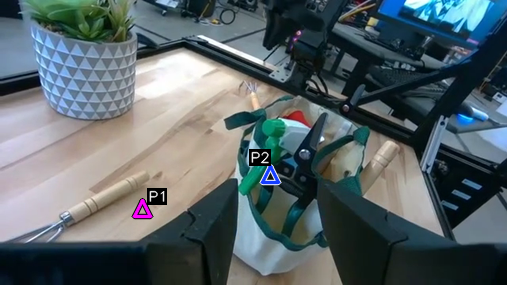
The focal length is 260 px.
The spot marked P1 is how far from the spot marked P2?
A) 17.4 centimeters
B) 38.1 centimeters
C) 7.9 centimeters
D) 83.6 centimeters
A) 17.4 centimeters
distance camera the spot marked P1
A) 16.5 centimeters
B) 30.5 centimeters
B) 30.5 centimeters
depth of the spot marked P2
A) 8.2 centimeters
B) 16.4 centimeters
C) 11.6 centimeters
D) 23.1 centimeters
D) 23.1 centimeters
